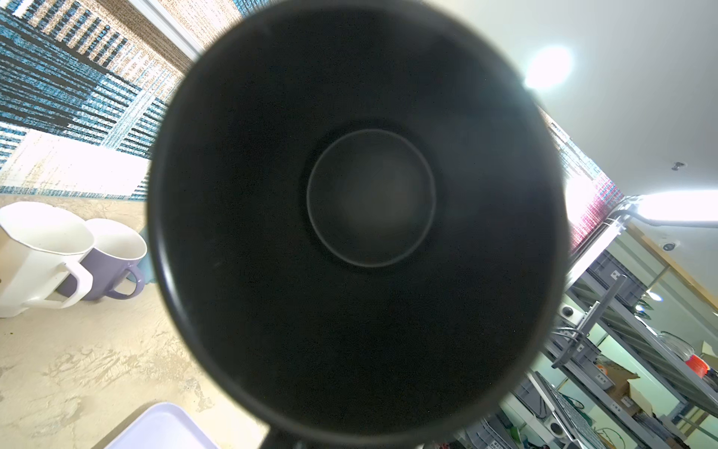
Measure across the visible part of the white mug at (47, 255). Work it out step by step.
True size: about 11.8 cm
Edges: (47, 204), (47, 307)
Size in pixels = 307 - 204 = 103 px
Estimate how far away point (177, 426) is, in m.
0.341
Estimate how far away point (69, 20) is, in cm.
36.4
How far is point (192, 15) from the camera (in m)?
0.491
